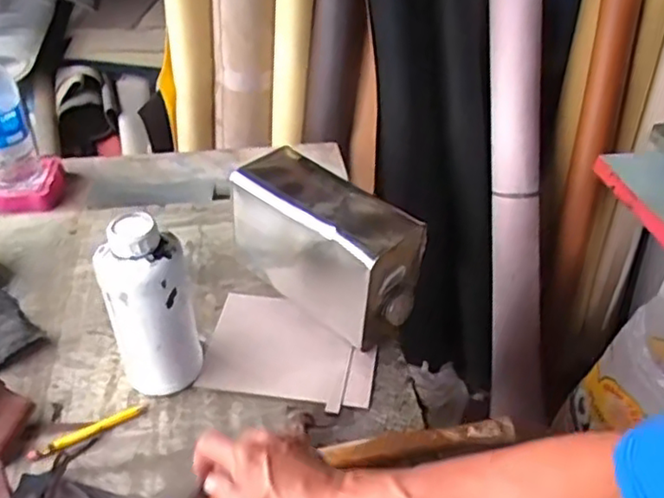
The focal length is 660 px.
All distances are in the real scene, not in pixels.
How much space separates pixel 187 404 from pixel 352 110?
1.011 meters

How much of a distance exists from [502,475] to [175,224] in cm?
71.9

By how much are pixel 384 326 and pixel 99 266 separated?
0.350 meters

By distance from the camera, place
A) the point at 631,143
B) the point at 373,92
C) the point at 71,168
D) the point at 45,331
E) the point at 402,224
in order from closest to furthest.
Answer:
the point at 402,224 < the point at 45,331 < the point at 71,168 < the point at 373,92 < the point at 631,143

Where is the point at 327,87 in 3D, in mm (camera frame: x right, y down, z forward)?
(-9, -389, 1578)

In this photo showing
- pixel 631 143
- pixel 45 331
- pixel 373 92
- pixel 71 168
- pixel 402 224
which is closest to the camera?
pixel 402 224

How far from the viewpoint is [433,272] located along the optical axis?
6.497ft

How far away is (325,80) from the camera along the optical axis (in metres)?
1.565

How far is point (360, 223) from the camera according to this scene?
2.549 ft

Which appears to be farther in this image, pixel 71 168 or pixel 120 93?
pixel 120 93

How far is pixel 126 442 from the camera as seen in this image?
29.02 inches

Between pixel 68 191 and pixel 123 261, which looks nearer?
pixel 123 261

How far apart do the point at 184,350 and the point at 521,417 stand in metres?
1.152

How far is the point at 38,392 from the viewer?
2.579ft

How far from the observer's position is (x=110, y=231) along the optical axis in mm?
658

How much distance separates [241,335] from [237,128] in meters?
0.936

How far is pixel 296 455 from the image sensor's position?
514 millimetres

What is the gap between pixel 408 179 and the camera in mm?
1761

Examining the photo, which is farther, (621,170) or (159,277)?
(621,170)

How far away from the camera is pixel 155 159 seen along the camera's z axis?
1.216m

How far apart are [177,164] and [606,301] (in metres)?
1.221

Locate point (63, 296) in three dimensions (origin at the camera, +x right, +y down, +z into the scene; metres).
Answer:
(-0.365, 0.064, 0.919)

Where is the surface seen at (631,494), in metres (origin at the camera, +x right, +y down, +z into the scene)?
(0.167, 0.137, 0.364)
